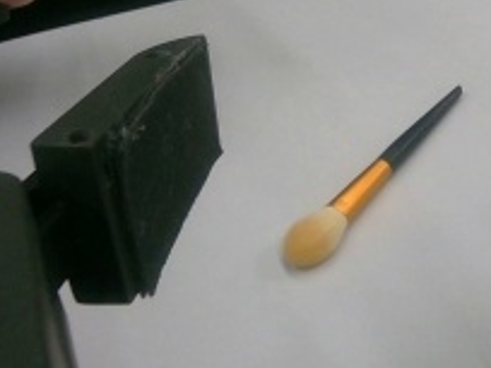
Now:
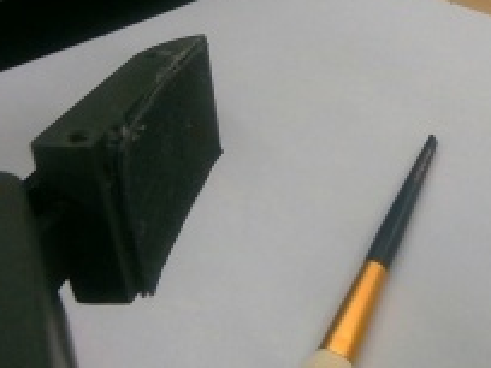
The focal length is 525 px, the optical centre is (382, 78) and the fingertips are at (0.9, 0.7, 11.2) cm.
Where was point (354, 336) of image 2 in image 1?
[355, 202]
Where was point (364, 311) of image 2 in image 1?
[368, 190]
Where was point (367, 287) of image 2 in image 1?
[373, 176]
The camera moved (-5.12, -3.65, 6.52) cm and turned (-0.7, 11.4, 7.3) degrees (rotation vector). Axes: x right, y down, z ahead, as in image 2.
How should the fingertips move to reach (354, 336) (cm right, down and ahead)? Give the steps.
Same point in image 1: (355, 202)
Lens distortion: small
Without the rotation = (355, 202) rotated by (0.7, -11.4, -7.3) degrees = (265, 208)
Parallax in y = 208 - 336 = -128 px
Pixels from centre = 208 - 78 = 130 px
Depth = (focal length · move down - pixels from centre · move ahead) / parallax = (525 · (-3.65) - 130 · 6.52) / (-128) = (-1916.25 - 847.6) / (-128) = -2763.85 / (-128) = 21.6 cm
Right of the camera = (x - centre x) · depth / focal length = (354 - 382) · 21.6 / 525 = -1.2 cm
Down from the camera = (y - centre y) · depth / focal length = (336 - 78) · 21.6 / 525 = 10.6 cm
Offset = (right, down, depth) - fingertips = (-1.2, 10.6, 21.6) - (0.9, 0.7, 11.2) = (-2.1, 9.9, 10.4) cm
Between the fingers? no
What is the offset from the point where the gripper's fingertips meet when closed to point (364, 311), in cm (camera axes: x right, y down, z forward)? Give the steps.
Same point in image 1: (368, 190)
Lens distortion: small
Without the rotation = (368, 190) rotated by (0.7, -11.4, -7.3) degrees = (276, 193)
Parallax in y = 193 - 311 = -118 px
Pixels from centre = 193 - 78 = 115 px
Depth = (focal length · move down - pixels from centre · move ahead) / parallax = (525 · (-3.65) - 115 · 6.52) / (-118) = (-1916.25 - 749.8) / (-118) = -2666.05 / (-118) = 22.6 cm
Right of the camera = (x - centre x) · depth / focal length = (364 - 382) · 22.6 / 525 = -0.8 cm
Down from the camera = (y - centre y) · depth / focal length = (311 - 78) · 22.6 / 525 = 10.0 cm
Offset = (right, down, depth) - fingertips = (-0.8, 10.0, 22.6) - (0.9, 0.7, 11.2) = (-1.7, 9.3, 11.4) cm
Between the fingers? no
